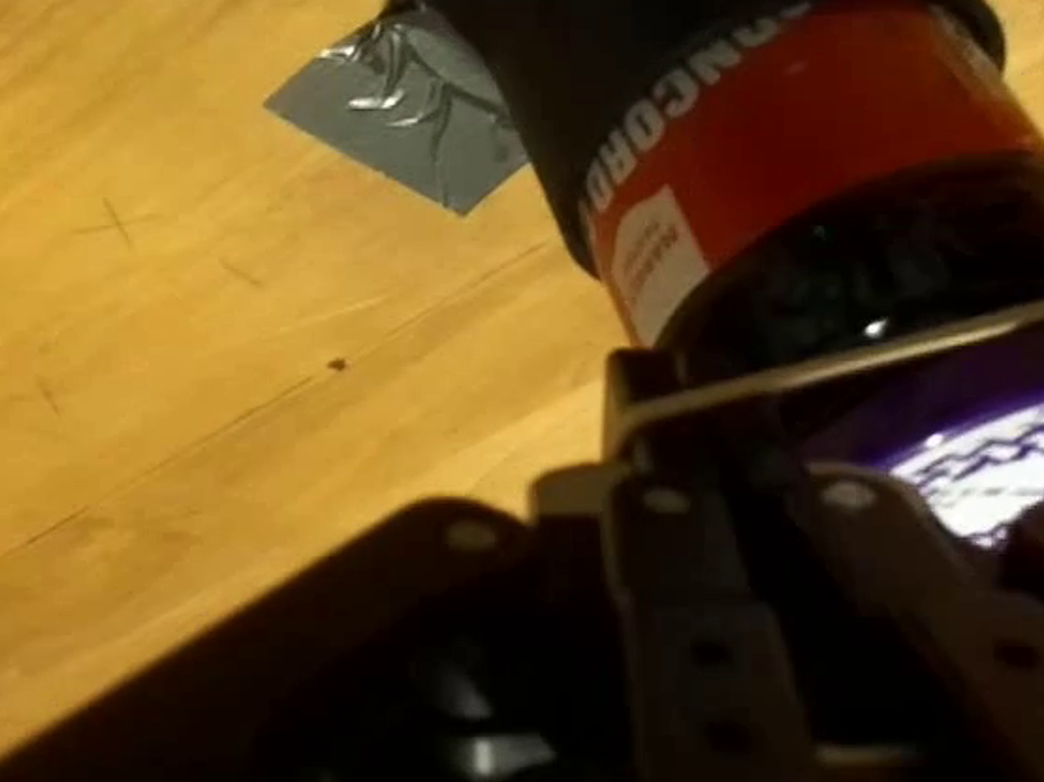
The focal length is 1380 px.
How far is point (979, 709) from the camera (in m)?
0.088
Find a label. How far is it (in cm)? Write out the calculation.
Position in the image: (841, 93)
Edge pixels: (588, 234), (976, 49)
Size in pixels = √((976 - 588)² + (234 - 49)²) = 430 px
Physical size ≈ 6.6 cm
Distance = focal length · physical size / size in pixels = 1380 · 6.6 / 430 = 21.2 cm
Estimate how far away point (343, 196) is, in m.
0.329
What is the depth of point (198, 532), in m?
0.439
